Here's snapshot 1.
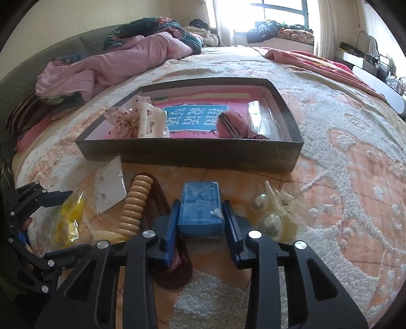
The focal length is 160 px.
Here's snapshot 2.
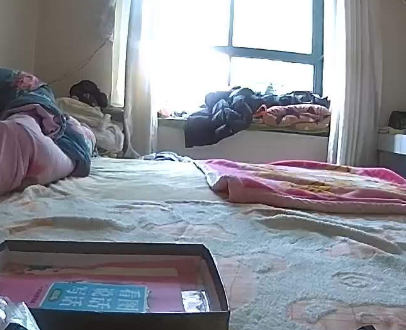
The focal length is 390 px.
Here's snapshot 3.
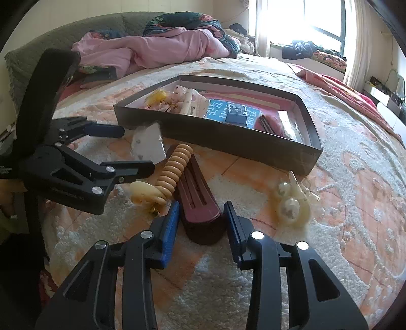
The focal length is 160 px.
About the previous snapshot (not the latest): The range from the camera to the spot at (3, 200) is 90.1 cm.
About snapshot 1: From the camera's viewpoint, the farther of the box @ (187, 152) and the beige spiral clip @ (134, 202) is the box.
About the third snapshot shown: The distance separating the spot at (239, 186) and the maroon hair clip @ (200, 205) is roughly 5.1 cm.
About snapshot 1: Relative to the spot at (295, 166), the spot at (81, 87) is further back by 34.6 cm.
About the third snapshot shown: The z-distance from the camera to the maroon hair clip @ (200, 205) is 11.3 cm.
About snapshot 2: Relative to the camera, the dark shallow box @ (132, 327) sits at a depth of 31.6 cm.
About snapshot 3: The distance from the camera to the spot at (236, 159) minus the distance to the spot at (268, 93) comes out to -12.8 cm.
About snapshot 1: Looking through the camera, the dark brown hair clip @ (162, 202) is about 13.4 cm away.
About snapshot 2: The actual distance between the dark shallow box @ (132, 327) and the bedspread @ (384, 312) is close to 29.7 cm.
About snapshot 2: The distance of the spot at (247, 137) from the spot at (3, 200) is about 237.3 cm.
